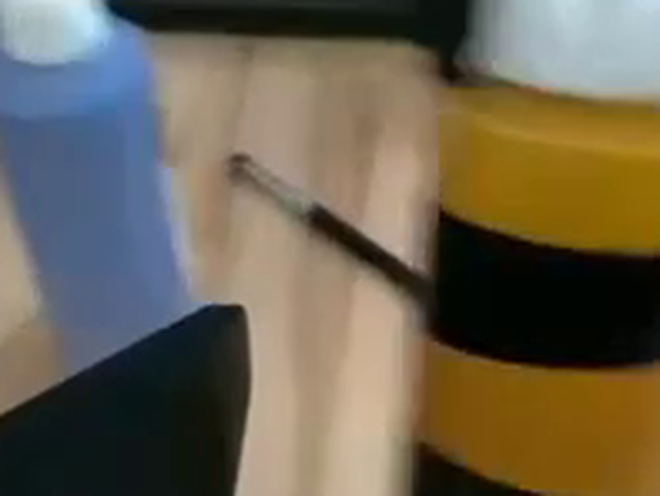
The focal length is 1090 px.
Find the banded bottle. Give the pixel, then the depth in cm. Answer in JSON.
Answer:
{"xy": [581, 417], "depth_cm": 10.8}

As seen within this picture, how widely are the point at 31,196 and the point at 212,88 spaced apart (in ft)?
0.711

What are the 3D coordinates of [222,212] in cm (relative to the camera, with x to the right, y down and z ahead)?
(-4.3, -1.5, 46.5)

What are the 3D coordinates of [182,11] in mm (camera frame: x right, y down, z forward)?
(-72, -119, 555)

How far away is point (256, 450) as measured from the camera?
38.0cm

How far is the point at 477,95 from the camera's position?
0.351 ft

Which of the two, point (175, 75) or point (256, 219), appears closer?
point (256, 219)

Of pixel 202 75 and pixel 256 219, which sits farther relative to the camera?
pixel 202 75

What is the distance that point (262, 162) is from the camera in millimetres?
487

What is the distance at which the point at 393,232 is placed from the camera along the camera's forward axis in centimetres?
44.9

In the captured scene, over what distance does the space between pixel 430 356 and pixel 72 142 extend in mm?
208

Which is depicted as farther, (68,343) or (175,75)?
(175,75)

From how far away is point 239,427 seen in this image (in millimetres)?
107

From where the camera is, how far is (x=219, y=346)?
98mm

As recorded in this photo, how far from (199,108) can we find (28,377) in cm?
16.1

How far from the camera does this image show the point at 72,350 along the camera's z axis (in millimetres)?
376

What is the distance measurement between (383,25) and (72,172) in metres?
0.264

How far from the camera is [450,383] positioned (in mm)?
114
